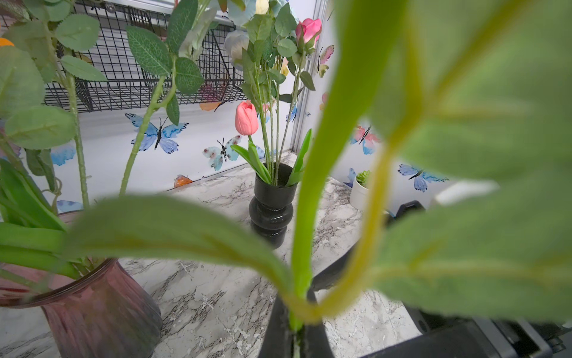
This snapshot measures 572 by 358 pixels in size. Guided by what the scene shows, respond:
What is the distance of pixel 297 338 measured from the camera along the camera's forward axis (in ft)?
0.221

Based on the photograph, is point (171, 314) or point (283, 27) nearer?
point (171, 314)

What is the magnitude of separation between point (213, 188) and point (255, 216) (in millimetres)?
242

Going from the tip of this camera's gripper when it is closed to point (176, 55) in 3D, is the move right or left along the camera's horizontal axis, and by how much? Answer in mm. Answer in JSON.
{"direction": "left", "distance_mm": 106}

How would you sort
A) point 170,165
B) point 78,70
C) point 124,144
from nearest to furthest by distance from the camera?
point 78,70 → point 124,144 → point 170,165

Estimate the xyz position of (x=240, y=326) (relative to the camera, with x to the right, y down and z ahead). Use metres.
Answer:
(-0.085, 0.237, 0.351)

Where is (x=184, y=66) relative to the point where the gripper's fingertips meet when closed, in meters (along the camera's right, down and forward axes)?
(-0.098, -0.152, 0.093)

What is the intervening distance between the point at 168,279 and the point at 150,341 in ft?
0.369

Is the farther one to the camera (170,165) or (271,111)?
(170,165)

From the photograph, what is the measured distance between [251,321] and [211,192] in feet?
1.179

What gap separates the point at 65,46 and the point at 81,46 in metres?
0.013

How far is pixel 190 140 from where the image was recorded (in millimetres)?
589

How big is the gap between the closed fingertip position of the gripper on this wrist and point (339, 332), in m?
0.365

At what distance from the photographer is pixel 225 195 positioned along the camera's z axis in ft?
1.991

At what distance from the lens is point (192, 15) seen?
17.5 cm

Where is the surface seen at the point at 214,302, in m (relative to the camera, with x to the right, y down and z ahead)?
(-0.138, 0.209, 0.373)

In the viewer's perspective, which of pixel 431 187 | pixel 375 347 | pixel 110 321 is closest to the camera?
pixel 110 321

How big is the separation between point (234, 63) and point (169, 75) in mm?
286

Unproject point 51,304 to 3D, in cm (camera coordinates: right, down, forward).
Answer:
(-21.6, 10.4, 18.2)

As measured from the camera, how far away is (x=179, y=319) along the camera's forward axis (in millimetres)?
342

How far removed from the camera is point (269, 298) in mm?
398

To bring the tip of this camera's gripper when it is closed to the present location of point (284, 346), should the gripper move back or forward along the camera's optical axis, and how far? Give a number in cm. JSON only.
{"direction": "back", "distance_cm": 3.3}

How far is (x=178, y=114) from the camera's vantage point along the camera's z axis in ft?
0.685

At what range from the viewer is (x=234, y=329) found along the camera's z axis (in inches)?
13.63

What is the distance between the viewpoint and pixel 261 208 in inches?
17.37

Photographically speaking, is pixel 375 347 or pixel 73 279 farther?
pixel 375 347

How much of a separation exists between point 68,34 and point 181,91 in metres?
0.119
